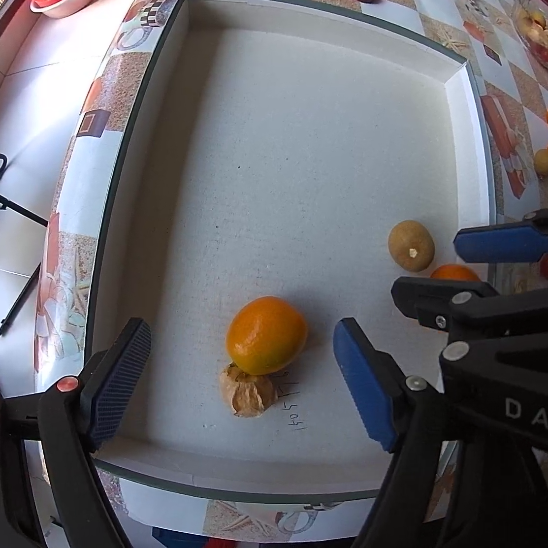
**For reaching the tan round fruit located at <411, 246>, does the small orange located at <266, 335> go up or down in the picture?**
up

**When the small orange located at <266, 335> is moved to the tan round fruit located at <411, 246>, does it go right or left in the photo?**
right

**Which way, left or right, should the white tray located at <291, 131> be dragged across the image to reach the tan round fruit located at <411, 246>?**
right

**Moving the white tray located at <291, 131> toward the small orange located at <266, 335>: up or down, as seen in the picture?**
down

